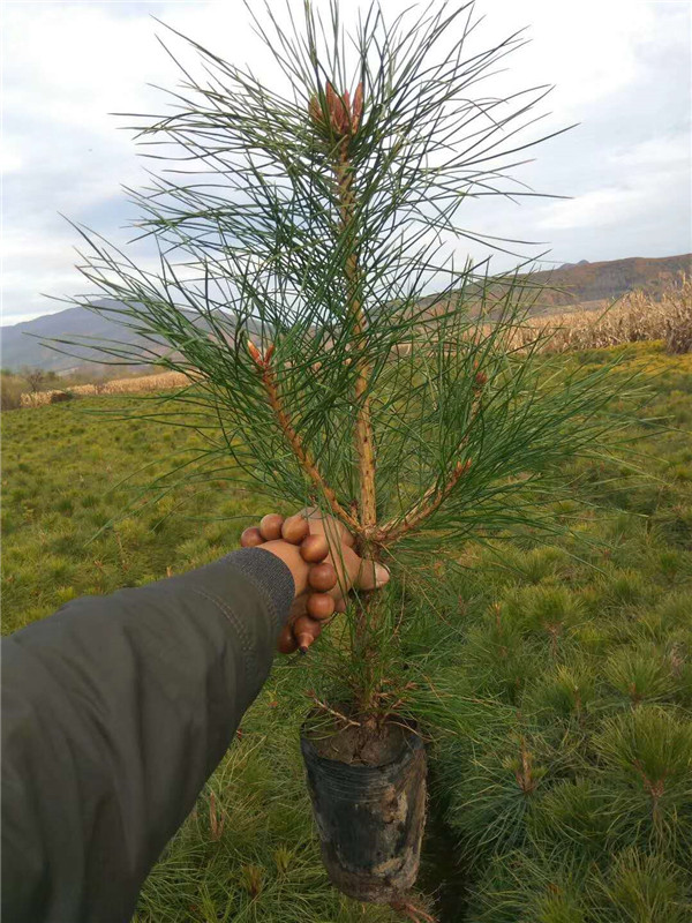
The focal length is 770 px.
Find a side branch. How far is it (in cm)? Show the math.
Location: (296, 440)
Edges: (248, 340), (356, 532)
Apparent size = √((356 − 248)² + (532 − 340)²) = 220 px
Physical size ≈ 20.4 cm
Distance from the camera = focal length × physical size / apparent size = 770 × 20.4 / 220 = 71.4 cm
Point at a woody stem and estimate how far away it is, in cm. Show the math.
Location: (359, 330)
Edges: (345, 140), (369, 527)
Apparent size = √((369 − 345)² + (527 − 140)²) = 388 px
Physical size ≈ 38.8 cm
Distance from the camera = focal length × physical size / apparent size = 770 × 38.8 / 388 = 77.0 cm
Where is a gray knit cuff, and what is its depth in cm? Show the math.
Location: (268, 579)
Edges: (245, 548), (288, 610)
Apparent size = √((288 − 245)² + (610 − 548)²) = 75 px
Physical size ≈ 6.1 cm
Distance from the camera = focal length × physical size / apparent size = 770 × 6.1 / 75 = 62.6 cm
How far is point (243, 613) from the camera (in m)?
0.572
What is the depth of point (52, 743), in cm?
44.6
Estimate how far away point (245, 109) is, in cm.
71.2
